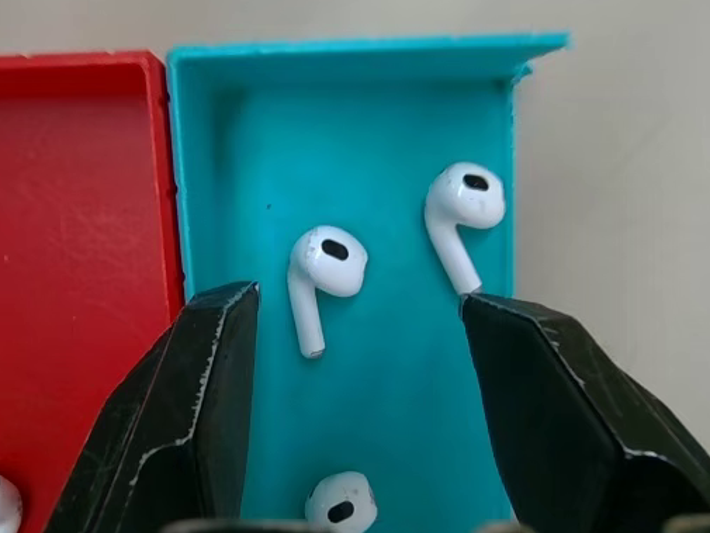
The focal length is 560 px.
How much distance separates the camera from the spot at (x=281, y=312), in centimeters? The depth is 13.3 centimeters.
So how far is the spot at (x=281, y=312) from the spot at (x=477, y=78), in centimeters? They're about 7.0 centimeters apart.
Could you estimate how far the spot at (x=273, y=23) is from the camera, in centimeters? It's about 12.7 centimeters away.
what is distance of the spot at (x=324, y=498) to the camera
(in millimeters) About 130 millimeters from the camera.
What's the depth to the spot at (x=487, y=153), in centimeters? It's about 13.2 centimeters away.
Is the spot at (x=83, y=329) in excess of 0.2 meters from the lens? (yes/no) no
